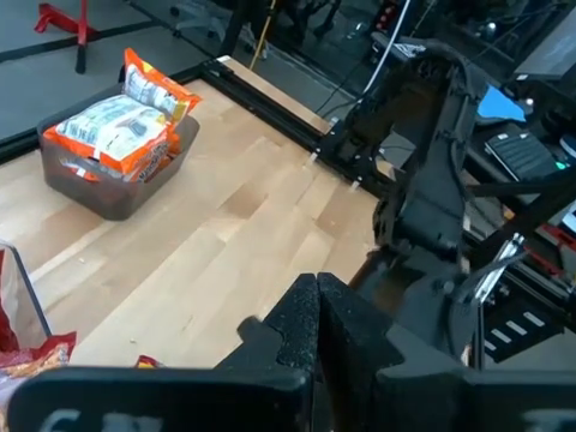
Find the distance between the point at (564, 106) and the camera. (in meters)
About 3.341 meters
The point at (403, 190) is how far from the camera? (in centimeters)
About 35.4 centimeters
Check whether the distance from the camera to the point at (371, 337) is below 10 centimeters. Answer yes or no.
Yes
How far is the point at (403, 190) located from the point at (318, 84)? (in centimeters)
About 332.1 centimeters
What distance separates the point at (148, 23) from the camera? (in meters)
About 2.848 meters
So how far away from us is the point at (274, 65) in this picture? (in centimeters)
About 331.1 centimeters
